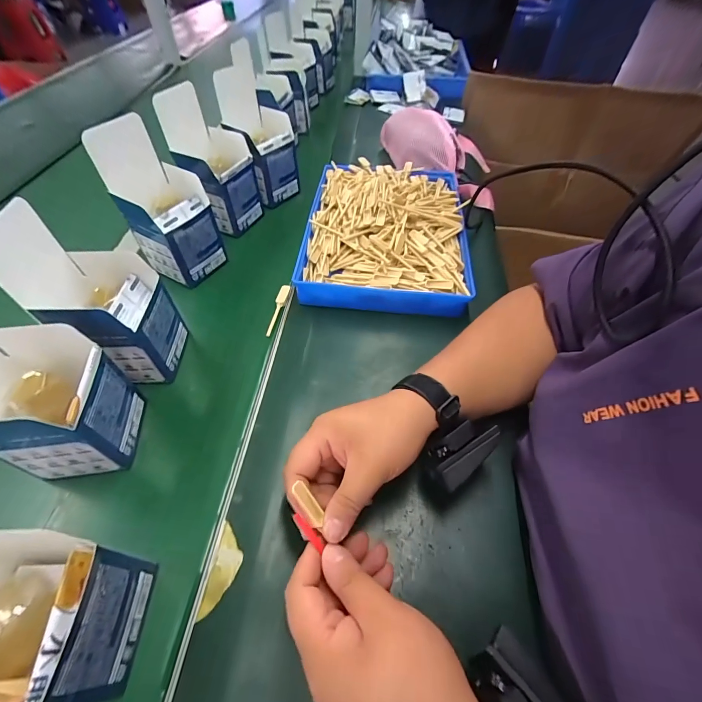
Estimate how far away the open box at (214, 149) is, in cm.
53.0
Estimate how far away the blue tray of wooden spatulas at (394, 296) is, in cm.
54.0
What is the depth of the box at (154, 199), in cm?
46.1
